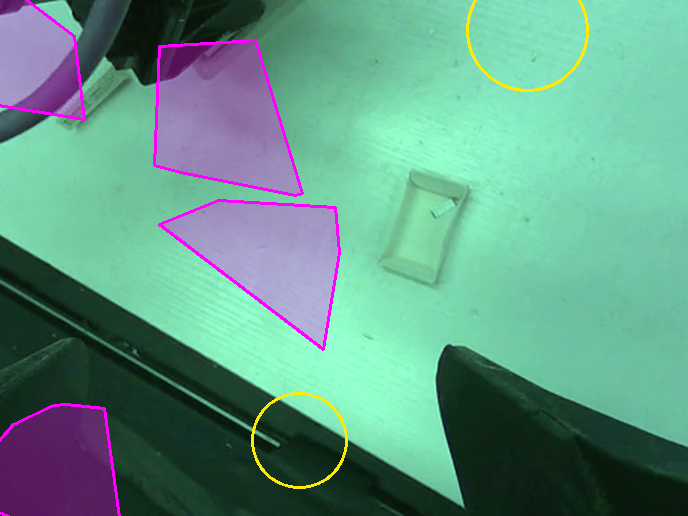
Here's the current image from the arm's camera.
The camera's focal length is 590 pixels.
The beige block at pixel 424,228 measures 3 cm across.
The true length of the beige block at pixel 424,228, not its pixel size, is 5 cm.
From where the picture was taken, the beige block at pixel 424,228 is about 31 cm away.
